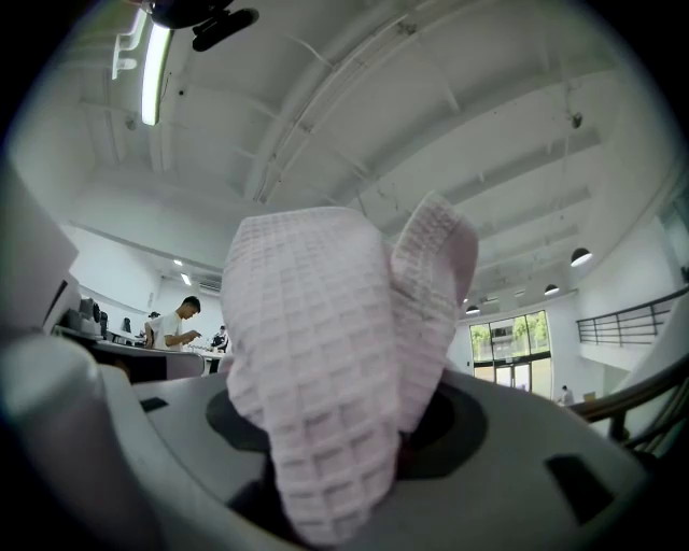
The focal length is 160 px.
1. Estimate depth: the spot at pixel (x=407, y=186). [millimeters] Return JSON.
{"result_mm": 2493}
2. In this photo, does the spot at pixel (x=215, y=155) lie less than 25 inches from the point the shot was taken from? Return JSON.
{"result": false}
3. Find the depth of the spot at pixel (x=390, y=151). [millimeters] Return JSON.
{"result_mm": 1859}
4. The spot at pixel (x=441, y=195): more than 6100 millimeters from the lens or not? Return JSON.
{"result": false}
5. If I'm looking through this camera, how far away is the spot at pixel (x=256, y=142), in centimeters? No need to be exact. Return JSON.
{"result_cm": 152}
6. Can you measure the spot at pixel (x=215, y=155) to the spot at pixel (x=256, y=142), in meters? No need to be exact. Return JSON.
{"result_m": 0.64}
